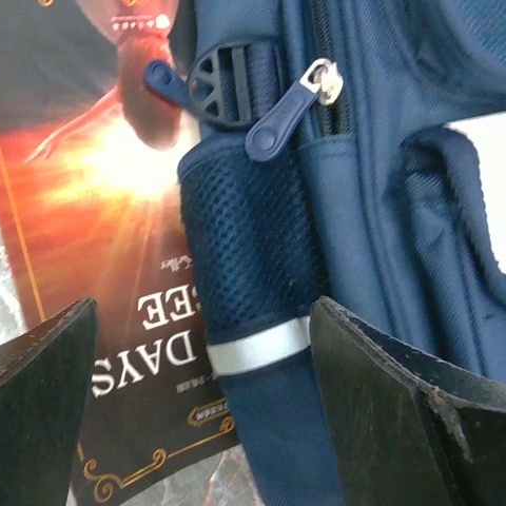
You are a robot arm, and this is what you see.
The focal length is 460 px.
> Sideways, where's the orange-black book at (80,190) compared to the fingertips? Tell me briefly.
1.9 inches left.
> What's the approach distance from the fingertips to the orange-black book at (80,190)? Tell me briefly.
About 2.0 inches.
